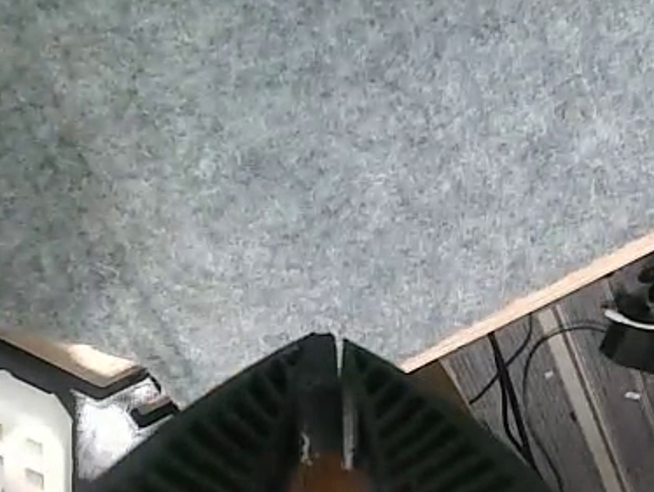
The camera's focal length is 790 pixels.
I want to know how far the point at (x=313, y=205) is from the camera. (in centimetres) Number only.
21.3
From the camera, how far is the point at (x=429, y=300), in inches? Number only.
9.0
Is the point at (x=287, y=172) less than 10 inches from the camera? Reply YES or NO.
YES
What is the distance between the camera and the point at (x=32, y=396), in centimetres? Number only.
21.2
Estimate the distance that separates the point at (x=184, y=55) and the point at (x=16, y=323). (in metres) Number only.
0.080
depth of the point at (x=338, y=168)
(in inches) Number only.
8.3
